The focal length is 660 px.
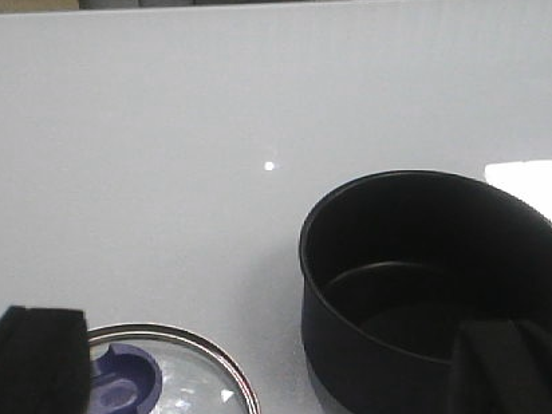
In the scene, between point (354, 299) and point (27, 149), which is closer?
point (354, 299)

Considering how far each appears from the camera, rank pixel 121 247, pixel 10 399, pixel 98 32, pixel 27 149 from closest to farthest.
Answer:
pixel 10 399 → pixel 121 247 → pixel 27 149 → pixel 98 32

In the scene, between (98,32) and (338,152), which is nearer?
(338,152)

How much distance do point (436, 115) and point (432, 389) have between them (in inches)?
15.59

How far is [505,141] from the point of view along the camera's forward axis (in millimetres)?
654

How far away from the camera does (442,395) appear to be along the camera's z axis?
357mm

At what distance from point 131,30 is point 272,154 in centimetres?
31.7

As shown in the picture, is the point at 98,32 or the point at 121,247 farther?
the point at 98,32

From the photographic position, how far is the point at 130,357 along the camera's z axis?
37.9 centimetres

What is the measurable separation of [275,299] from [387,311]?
8.2 centimetres

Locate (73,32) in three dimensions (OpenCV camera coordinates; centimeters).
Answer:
(-25.1, -21.5, 81.3)

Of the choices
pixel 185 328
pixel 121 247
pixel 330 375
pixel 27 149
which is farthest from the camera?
pixel 27 149

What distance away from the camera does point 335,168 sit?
2.014 feet

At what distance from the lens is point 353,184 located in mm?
450

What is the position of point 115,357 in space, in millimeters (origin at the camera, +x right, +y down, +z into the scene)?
(-92, 86, 379)

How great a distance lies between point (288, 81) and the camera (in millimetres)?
740

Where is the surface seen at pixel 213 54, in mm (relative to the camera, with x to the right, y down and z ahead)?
(-74, -182, 782)

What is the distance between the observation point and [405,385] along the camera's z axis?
0.36 metres

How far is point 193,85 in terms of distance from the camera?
0.73 meters

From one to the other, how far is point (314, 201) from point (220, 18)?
39.0 centimetres

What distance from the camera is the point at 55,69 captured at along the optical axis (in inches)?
29.28

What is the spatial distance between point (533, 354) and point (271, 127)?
1.901 ft

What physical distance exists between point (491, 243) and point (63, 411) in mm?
404
